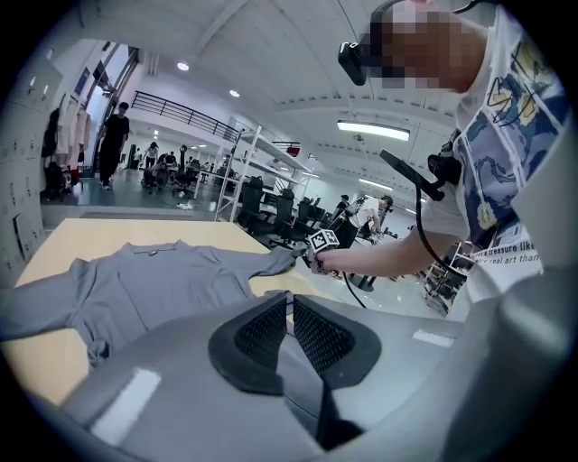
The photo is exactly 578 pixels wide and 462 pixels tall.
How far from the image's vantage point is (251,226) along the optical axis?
6.564 feet

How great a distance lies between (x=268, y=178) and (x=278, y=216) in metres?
1.716

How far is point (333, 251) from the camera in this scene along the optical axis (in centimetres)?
46.2

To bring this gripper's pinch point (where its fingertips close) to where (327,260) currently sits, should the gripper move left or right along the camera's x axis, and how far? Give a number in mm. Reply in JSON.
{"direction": "right", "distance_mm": 133}

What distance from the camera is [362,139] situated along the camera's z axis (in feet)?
6.616

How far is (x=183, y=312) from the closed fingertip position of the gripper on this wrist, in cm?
30.8

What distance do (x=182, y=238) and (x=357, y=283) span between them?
262.5 cm

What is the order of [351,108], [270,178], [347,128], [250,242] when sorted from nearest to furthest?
1. [250,242]
2. [351,108]
3. [347,128]
4. [270,178]

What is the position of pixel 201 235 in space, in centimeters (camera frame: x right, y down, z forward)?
(-43.5, 2.9, 62.7)

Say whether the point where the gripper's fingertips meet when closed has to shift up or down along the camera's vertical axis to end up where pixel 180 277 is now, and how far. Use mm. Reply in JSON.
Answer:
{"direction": "down", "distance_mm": 85}

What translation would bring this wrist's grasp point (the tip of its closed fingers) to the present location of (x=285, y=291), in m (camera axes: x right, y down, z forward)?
(-0.014, 0.155, 0.328)

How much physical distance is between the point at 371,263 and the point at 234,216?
7.650 feet

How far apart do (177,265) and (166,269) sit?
38 mm

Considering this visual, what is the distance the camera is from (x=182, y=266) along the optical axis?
1.208 feet

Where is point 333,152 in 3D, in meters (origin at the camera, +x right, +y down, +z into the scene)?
(1.354, -2.257, 3.597)

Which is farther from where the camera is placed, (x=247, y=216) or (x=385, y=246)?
(x=247, y=216)

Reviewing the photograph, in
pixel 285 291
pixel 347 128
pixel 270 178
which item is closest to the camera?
pixel 285 291

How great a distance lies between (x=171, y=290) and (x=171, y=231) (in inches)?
15.94

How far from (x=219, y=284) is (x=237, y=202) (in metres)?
2.080

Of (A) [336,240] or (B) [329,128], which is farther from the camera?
(B) [329,128]

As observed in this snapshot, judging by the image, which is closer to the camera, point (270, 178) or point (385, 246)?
point (385, 246)

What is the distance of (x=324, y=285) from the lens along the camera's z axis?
6.391 ft

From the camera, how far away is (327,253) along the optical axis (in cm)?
47.1

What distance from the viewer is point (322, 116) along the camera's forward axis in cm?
231.0

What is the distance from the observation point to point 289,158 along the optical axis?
108.06 inches

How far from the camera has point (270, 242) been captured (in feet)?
9.125

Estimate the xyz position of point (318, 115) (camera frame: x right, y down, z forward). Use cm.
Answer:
(64.4, -238.8, 234.1)
